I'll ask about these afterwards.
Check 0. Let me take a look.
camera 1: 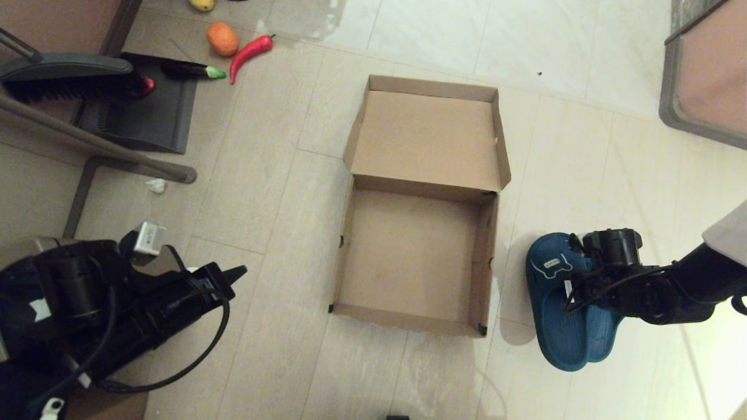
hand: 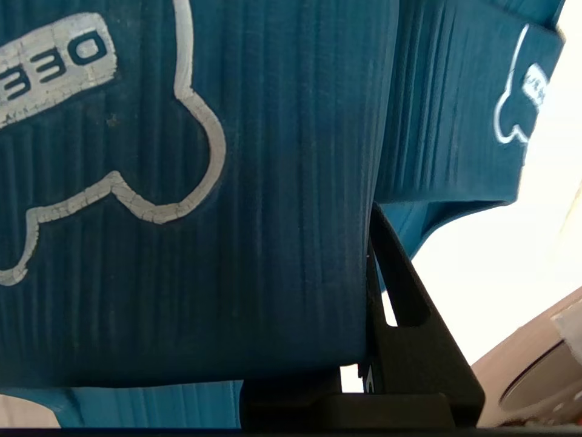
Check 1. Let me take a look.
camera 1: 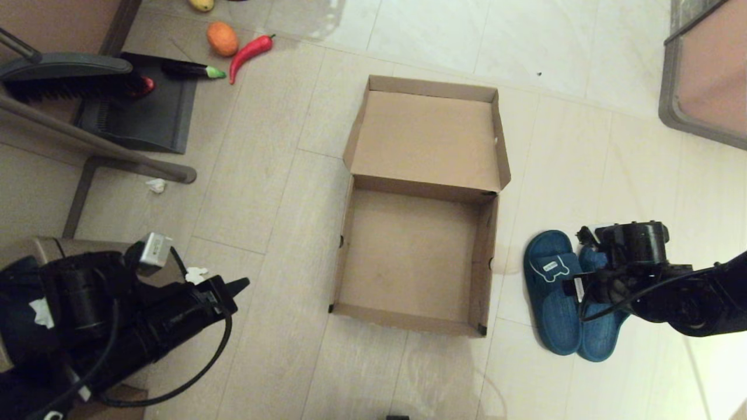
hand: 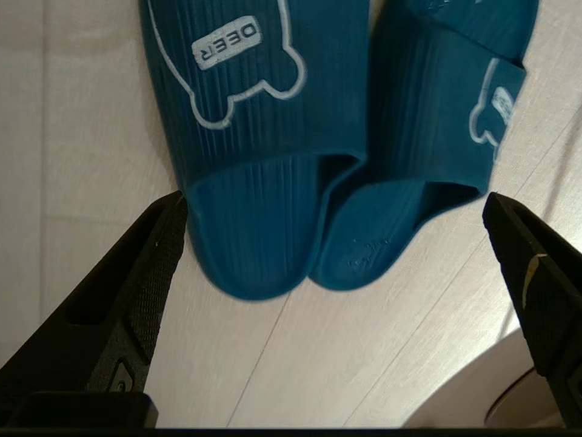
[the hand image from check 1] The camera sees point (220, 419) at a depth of 0.418 m.
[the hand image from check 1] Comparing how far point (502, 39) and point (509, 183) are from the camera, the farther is point (509, 183).
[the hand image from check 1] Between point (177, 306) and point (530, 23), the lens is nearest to point (530, 23).
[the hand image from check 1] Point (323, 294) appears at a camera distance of 0.338 m.
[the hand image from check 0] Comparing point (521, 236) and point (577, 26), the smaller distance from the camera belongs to point (577, 26).
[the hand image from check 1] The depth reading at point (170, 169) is 0.227 m.
